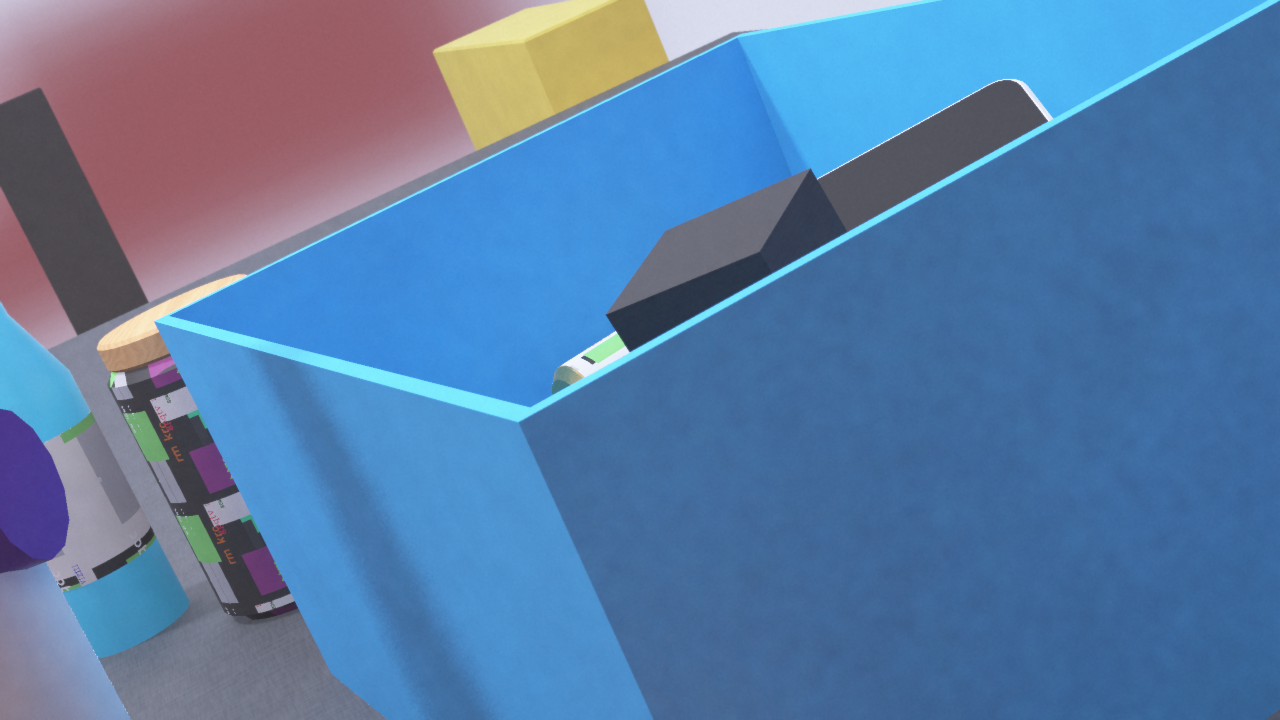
**Question:** For pixel <11, 458> and pixel <795, 473>, how much farther from the camera is the first? Answer in millimetres.
**Answer:** 218

**Question:** For pixel <565, 121> and pixel <114, 700>, how much farther from the camera is the first? Answer in millimetres.
**Answer:** 153

**Question:** For pixel <123, 686> and pixel <1206, 310>, how much farther from the camera is the first? Answer in millimetres.
**Answer:** 420

**Question:** Can you tell how far pixel <701, 309> is from the camera? Answer in millimetres.
**Answer:** 479

**Question:** Distance from pixel <11, 458> to pixel <1206, 310>? Answer in millimetres.
**Answer:** 401

